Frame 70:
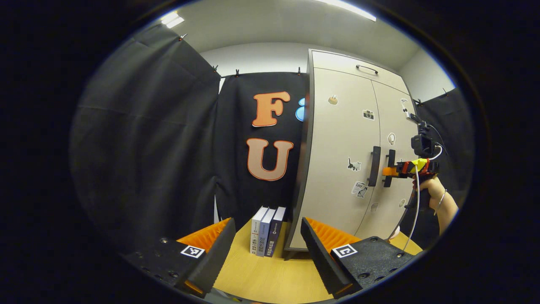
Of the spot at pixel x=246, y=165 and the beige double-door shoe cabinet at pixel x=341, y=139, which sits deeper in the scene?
spot at pixel x=246, y=165
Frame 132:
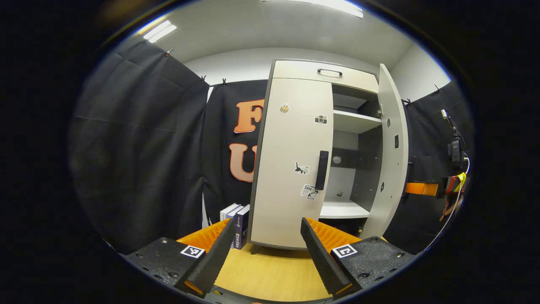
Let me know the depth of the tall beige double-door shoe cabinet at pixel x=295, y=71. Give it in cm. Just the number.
48.6
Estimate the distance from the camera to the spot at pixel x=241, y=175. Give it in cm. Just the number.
107.7
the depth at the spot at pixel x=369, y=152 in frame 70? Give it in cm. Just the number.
36.5
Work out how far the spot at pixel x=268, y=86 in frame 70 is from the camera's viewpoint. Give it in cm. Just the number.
98.2
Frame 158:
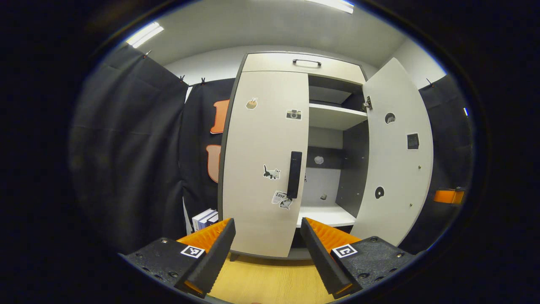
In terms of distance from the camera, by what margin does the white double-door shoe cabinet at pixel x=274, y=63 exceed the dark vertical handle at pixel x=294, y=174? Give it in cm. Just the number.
6.5
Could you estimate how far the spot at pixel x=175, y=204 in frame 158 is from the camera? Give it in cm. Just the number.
87.1
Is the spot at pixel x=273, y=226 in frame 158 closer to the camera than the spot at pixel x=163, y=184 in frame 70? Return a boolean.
true
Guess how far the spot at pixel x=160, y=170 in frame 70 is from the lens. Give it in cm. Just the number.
53.9
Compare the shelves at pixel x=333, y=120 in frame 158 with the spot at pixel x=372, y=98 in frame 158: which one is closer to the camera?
spot at pixel x=372, y=98 in frame 158
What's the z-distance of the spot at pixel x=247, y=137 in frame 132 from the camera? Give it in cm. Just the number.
106.5
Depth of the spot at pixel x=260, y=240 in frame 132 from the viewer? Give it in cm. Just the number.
48.8
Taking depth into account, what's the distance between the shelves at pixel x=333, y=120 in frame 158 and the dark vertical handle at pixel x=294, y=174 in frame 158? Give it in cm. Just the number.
33.8
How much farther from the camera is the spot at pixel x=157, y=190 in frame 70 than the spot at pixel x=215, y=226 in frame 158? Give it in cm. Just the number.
38.4
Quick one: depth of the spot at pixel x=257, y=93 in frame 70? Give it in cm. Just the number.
99.3
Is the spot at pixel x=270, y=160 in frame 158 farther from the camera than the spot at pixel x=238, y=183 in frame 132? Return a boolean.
false
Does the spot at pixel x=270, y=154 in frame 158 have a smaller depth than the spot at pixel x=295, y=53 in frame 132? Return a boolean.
true
